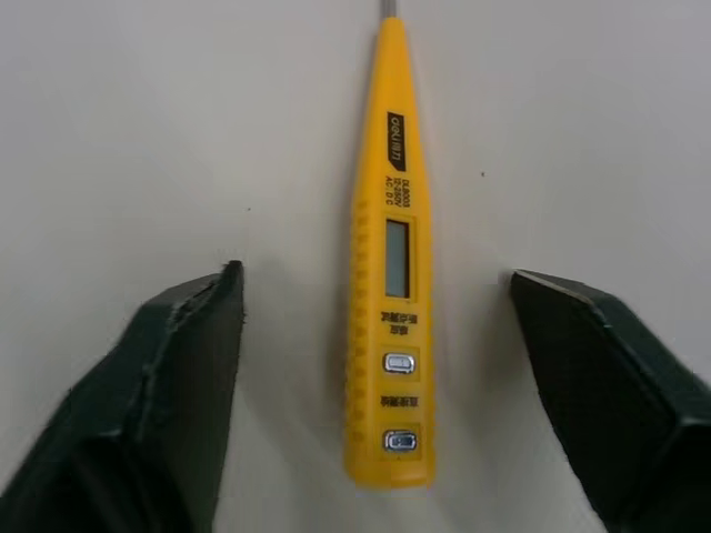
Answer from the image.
<question>Determine the additional camera distance of pixel (417, 69) over the yellow voltage tester pen @ (387, 255). Answer in a sentence.</question>
<answer>The extra depth of pixel (417, 69) over the yellow voltage tester pen @ (387, 255) is 2.4 cm.</answer>
<question>In this picture, how far from the camera is pixel (388, 366)? Answer in a sentence.</question>
<answer>The estimated depth of pixel (388, 366) from the camera is 8.7 cm.</answer>
<question>pixel (634, 356) vs pixel (494, 310), which is further away
Answer in a sentence.</question>
<answer>Comparing how far pixel (634, 356) and pixel (494, 310) are from the camera, the farther is pixel (494, 310).</answer>
